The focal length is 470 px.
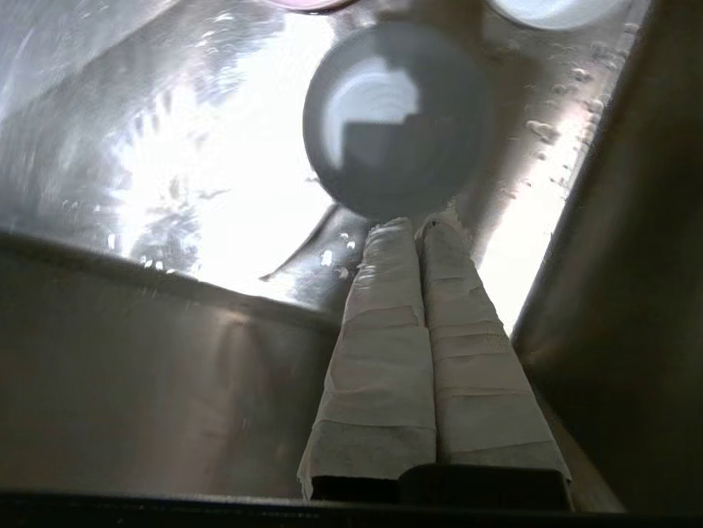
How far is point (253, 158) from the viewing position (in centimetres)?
34.7

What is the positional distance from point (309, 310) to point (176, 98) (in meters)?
0.181

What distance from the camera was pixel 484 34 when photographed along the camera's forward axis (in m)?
0.319

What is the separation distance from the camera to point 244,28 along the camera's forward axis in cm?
32.2

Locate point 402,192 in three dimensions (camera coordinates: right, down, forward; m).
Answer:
(0.038, -0.052, 0.345)

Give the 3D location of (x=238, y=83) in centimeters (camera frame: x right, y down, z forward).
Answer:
(-7.8, -12.6, 33.2)

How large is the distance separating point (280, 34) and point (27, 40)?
167 mm

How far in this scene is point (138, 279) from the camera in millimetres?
370

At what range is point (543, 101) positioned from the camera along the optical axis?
332 millimetres

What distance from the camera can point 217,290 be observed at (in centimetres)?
37.0

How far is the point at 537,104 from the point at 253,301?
25.6 centimetres

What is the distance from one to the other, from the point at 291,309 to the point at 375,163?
5.06 inches

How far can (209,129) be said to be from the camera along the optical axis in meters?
0.341

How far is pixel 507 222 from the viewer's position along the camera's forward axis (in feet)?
1.168

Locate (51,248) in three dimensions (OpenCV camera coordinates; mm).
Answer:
(-227, -12, 365)

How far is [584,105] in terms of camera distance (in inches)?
13.07
